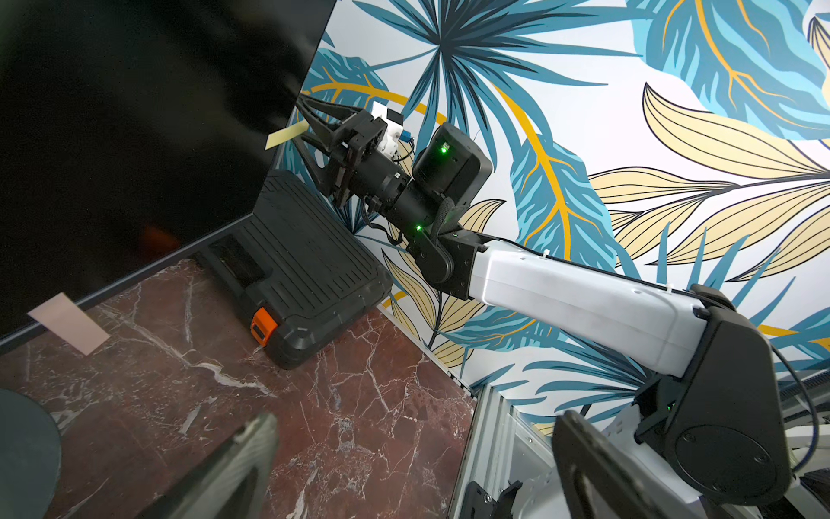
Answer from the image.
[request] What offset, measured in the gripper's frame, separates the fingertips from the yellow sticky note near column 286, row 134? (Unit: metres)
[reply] left 0.144 meters, up 0.057 meters, forward 0.291 meters
